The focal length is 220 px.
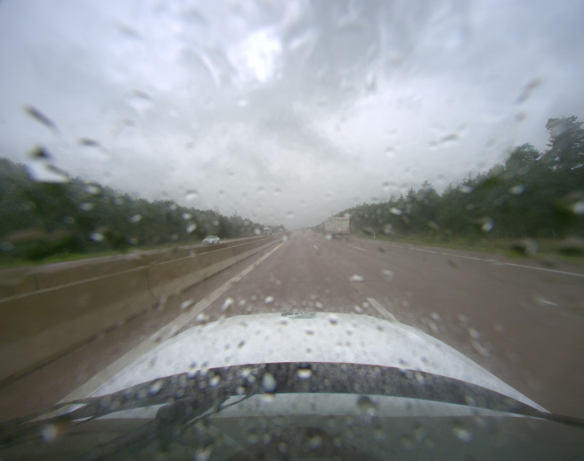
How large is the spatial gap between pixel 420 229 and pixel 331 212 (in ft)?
86.5

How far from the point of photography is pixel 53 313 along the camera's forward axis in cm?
284

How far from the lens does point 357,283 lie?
236 inches

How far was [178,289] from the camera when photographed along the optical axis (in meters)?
5.45

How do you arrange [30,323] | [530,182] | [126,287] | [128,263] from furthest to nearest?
[530,182] > [128,263] > [126,287] > [30,323]

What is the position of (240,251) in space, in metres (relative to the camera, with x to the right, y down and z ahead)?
(-3.01, 1.22, 11.85)

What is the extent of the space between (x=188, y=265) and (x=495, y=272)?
9.95m

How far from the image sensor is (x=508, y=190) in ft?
84.3

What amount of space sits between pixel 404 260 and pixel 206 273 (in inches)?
355

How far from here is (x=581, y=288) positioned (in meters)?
5.38

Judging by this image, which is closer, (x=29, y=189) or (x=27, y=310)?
(x=27, y=310)

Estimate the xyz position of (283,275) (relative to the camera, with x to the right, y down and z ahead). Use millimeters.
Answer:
(-419, 1565, 7423)

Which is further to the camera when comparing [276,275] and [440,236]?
[440,236]

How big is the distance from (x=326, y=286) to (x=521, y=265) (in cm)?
879

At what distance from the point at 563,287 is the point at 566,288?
0.53 feet

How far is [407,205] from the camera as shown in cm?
4898

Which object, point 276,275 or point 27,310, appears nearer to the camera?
point 27,310

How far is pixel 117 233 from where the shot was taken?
4859 centimetres

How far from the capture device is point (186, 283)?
587 cm

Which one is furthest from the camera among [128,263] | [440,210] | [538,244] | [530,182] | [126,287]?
[440,210]

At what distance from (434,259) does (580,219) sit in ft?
71.2

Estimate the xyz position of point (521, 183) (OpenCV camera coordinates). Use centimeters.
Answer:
(2371, -473, 2295)

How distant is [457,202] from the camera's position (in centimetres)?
4095
